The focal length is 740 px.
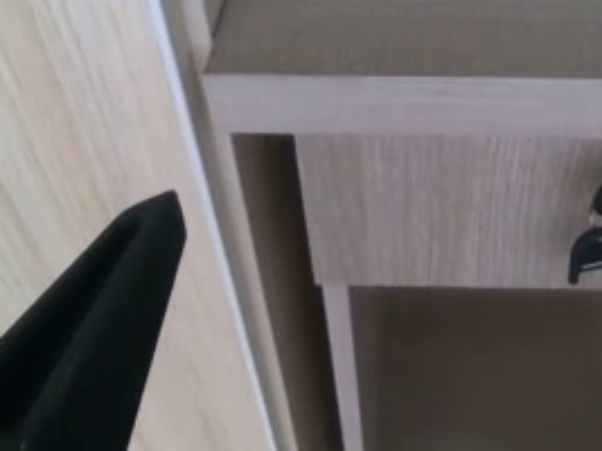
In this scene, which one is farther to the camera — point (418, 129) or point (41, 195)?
point (41, 195)

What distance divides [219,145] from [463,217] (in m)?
0.12

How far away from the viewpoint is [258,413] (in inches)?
19.21

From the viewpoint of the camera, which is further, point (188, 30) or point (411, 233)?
point (411, 233)

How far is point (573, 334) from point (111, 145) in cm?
67.3

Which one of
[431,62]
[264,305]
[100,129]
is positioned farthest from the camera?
[264,305]

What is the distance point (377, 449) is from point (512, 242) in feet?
1.50

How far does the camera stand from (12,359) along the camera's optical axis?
96mm

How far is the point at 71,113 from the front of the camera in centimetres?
31.4

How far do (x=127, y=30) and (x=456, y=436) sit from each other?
0.63 metres

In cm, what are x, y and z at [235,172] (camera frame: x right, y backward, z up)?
(-2.8, -33.6, 2.3)

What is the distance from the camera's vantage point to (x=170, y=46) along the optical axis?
0.28 m

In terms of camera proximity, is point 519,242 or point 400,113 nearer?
point 400,113

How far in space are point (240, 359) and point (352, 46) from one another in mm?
215

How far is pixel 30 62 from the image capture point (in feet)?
0.97

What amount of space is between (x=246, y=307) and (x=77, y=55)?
0.17 metres

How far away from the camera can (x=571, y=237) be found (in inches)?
13.80

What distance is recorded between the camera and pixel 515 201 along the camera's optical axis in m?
0.34

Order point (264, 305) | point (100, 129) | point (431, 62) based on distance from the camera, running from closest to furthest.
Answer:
point (431, 62)
point (100, 129)
point (264, 305)

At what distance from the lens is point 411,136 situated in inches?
11.58

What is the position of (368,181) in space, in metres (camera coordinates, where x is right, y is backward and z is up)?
(0.031, -0.341, 0.020)

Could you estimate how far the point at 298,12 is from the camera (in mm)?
316

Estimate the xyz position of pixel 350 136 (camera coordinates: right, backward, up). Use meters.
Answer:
(0.021, -0.320, 0.038)
